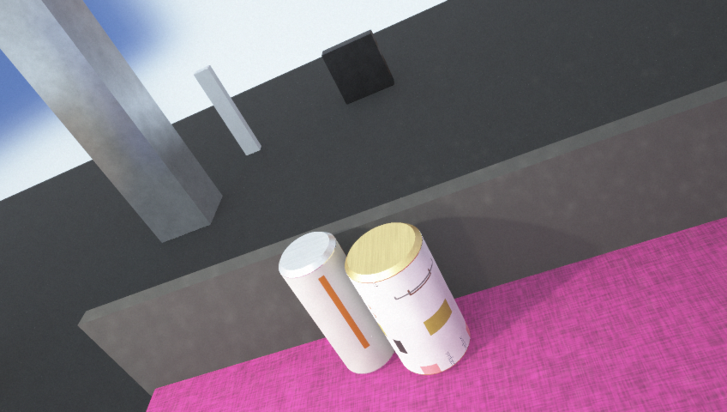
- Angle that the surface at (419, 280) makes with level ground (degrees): 90
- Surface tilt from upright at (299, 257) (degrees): 90
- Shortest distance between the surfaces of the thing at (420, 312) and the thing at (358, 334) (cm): 0.4
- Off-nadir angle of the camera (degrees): 60
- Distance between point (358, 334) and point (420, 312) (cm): 7.1
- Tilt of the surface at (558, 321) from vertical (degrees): 90
